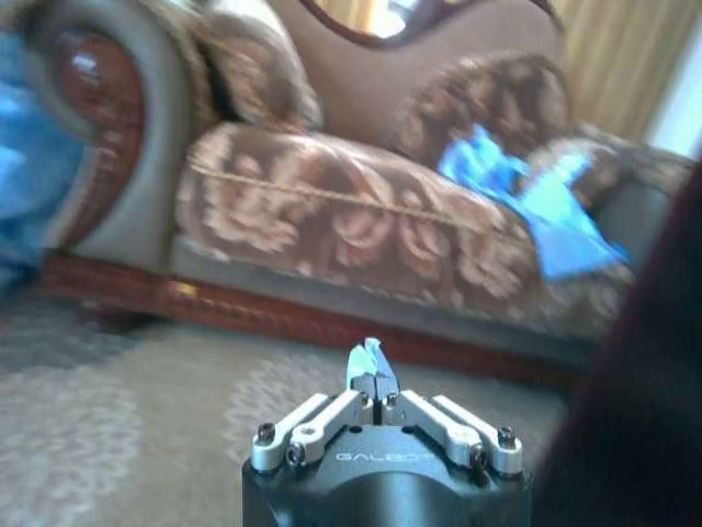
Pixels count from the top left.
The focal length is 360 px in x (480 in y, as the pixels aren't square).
**Question:** need distance point 128,118 to point 680,52
In cm, please. A rough figure will do. Say it as you would aloud.
**Answer:** three hundred forty-four centimetres

**Question:** How far is point 110,352 from me, looking through this camera in cm? A rough figure will do. Say it as you would aloud.
**Answer:** eighty-six centimetres

**Question:** Please determine how far apart point 550,427 and point 677,470 are. In cm, please. A rough figure will do. Say it as you would aloud.
**Answer:** sixty-three centimetres

**Question:** what is distance of point 550,427 to the camera
In cm, please. A rough figure will do. Say it as you would aloud.
**Answer:** one hundred twenty centimetres

**Question:** Point 677,470 further away than point 665,69?
**Answer:** no

**Question:** Estimate the camera's range to point 128,118. In cm, please. A rough figure will do. Say it as you would aloud.
**Answer:** seventy-four centimetres

**Question:** how far away is point 374,174 from the camera in this shot
In cm, please. A rough figure will do. Say it as you would aloud.
**Answer:** eighty-seven centimetres

